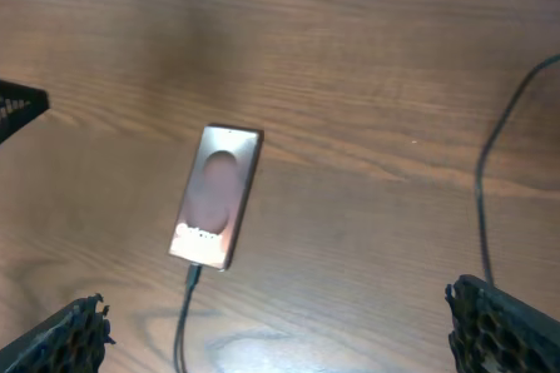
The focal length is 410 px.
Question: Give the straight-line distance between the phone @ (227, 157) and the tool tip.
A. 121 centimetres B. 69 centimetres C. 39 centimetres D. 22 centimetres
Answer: C

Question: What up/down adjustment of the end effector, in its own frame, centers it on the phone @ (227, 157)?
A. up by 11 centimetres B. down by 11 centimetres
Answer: B

